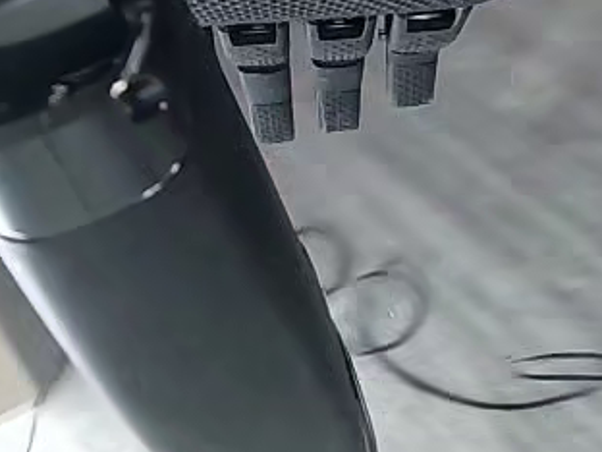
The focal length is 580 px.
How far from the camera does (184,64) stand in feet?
0.226

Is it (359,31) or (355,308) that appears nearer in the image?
(359,31)

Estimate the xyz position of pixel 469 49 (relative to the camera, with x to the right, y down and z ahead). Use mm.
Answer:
(187, -198, 647)

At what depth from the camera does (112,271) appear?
0.244 feet

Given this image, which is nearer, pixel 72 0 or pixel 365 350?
pixel 72 0

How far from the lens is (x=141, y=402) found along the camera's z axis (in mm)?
89

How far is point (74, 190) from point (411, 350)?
0.744 m

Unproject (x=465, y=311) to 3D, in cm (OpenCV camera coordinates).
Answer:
(19.6, 10.0, 71.9)

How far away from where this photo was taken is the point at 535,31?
0.607 metres

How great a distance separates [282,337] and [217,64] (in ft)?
0.141

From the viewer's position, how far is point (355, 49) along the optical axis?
0.468 feet

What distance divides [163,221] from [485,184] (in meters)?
0.642

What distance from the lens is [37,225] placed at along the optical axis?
69 millimetres

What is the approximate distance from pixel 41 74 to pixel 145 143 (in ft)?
0.048

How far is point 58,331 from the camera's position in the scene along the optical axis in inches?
3.19

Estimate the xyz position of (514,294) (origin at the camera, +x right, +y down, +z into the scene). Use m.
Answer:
(0.239, 0.075, 0.681)

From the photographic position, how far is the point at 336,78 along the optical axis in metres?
0.160

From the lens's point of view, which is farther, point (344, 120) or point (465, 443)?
point (465, 443)

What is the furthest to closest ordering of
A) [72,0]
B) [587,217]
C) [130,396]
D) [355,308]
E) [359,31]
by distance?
[355,308], [587,217], [359,31], [130,396], [72,0]

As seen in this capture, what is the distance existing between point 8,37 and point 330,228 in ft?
2.452

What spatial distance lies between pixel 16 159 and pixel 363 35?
95mm

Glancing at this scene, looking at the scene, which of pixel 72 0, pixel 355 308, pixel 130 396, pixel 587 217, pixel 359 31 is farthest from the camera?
pixel 355 308

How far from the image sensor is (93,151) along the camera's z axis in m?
0.065
